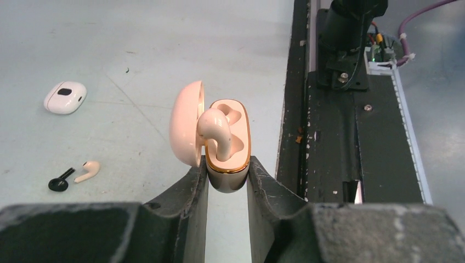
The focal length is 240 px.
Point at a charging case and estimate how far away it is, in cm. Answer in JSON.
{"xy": [228, 171], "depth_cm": 10.9}
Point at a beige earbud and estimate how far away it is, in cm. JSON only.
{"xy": [91, 165], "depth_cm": 27.3}
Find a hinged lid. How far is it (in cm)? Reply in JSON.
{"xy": [186, 142], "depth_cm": 10.1}
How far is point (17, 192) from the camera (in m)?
0.270
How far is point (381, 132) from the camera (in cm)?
29.0
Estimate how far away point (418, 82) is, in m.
0.336
